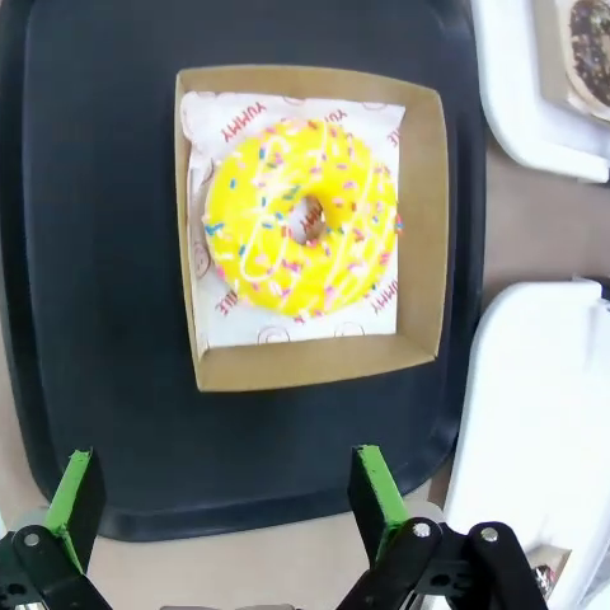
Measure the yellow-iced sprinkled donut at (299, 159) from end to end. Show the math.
Actual span ~ 8.9 cm
Endpoints: (299, 121), (299, 314)
Span in the image = 314 - 121 = 193 px
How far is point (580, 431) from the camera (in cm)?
33.8
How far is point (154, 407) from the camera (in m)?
0.241
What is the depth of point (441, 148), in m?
0.209
